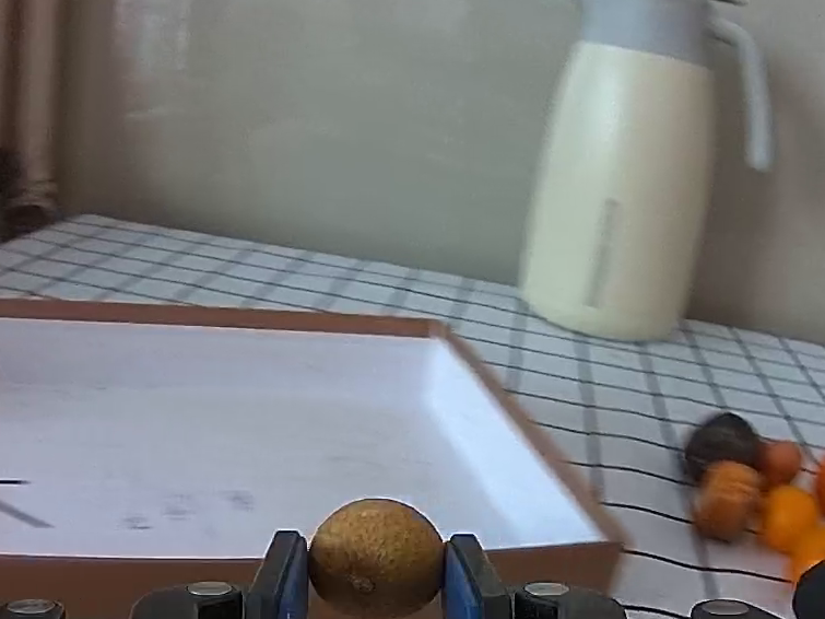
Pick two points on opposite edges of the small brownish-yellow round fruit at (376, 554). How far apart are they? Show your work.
Real span ≈ 2.1 cm
Edges: (376, 499), (376, 618)
Apparent span = 618 − 499 = 119 px
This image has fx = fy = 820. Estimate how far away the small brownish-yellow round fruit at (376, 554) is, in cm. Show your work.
Distance = focal length × real span ÷ apparent span = 820 × 2.1 ÷ 119 = 14.5 cm
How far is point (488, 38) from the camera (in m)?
0.679
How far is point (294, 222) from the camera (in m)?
0.765
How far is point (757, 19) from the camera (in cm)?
62.4
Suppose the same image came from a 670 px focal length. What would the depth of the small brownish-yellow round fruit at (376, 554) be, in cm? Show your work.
Distance = focal length × real span ÷ apparent span = 670 × 2.1 ÷ 119 = 11.8 cm
